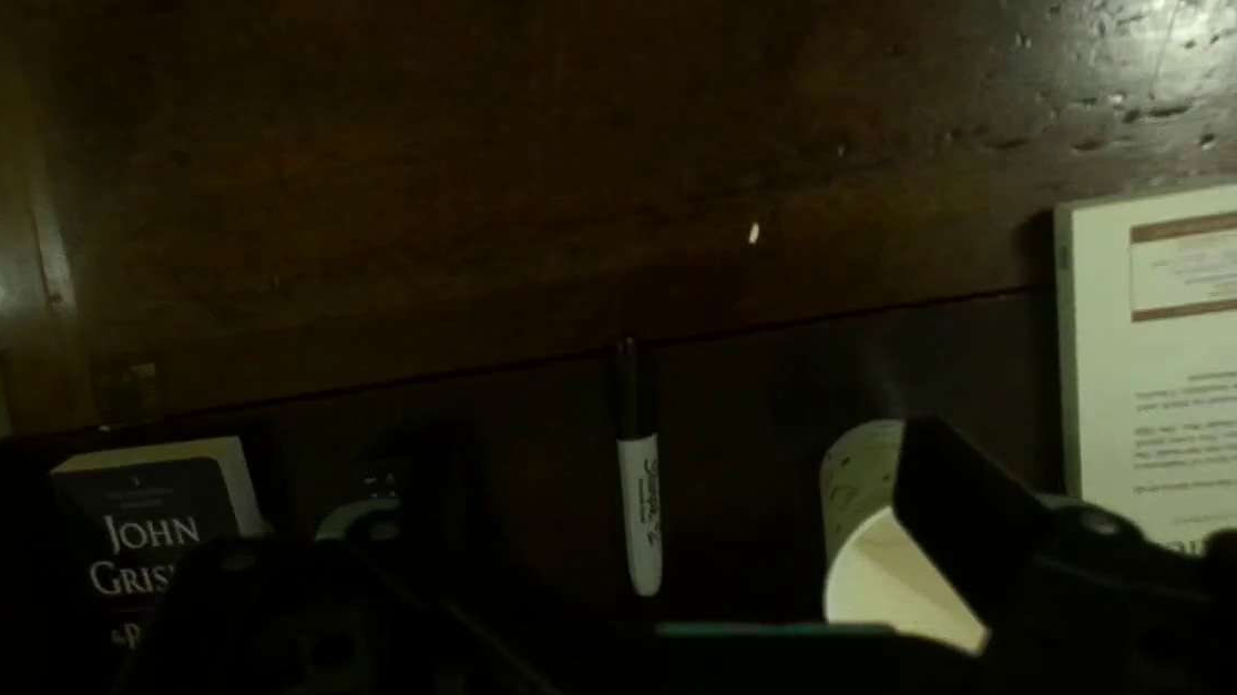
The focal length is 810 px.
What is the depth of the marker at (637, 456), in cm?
41.8
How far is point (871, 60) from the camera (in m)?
0.351
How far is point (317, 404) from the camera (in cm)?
44.2
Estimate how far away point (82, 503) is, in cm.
43.1
